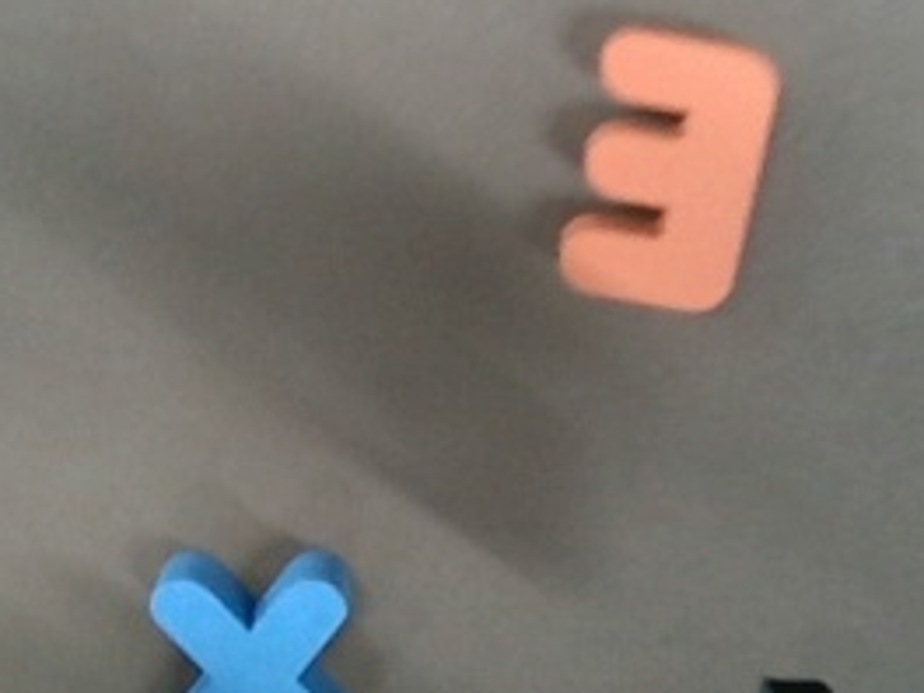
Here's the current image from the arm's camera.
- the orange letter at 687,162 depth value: 15.8 cm
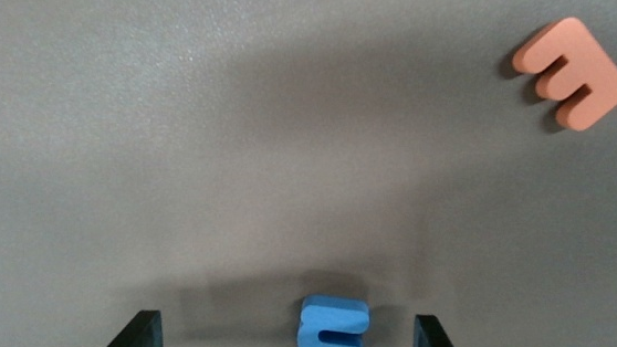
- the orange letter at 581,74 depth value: 12.9 cm
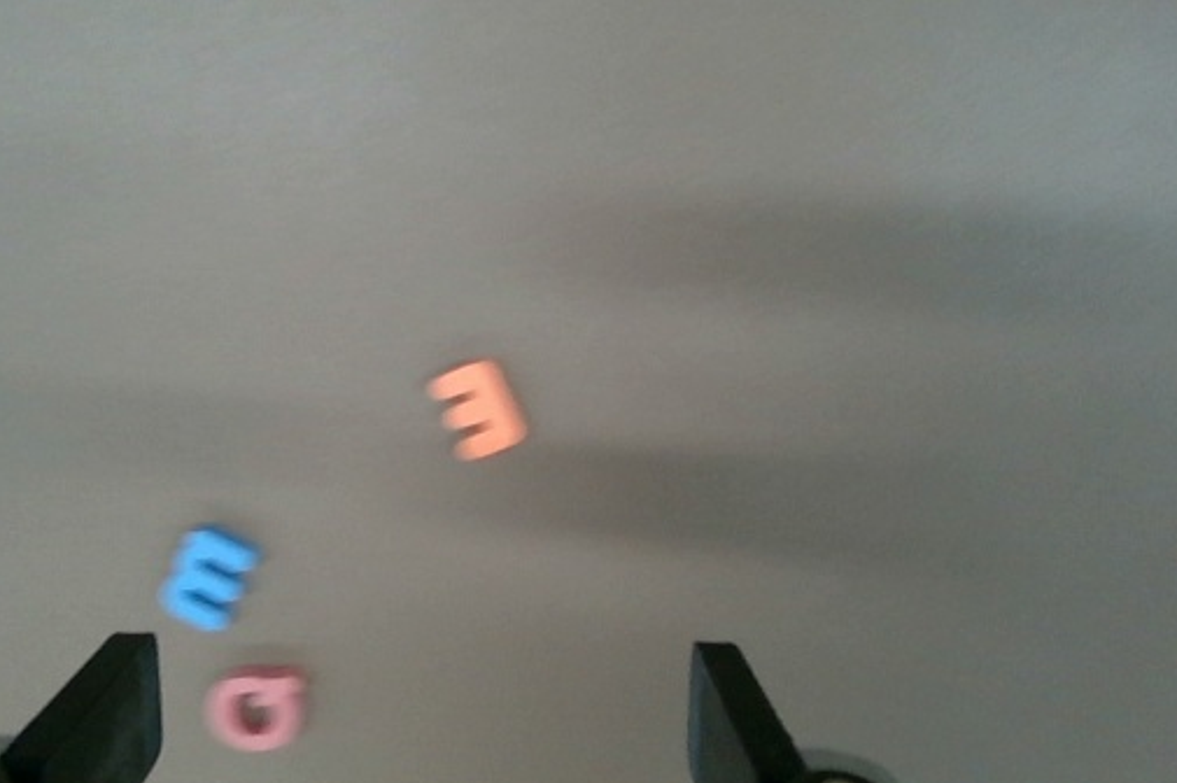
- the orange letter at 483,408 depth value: 30.9 cm
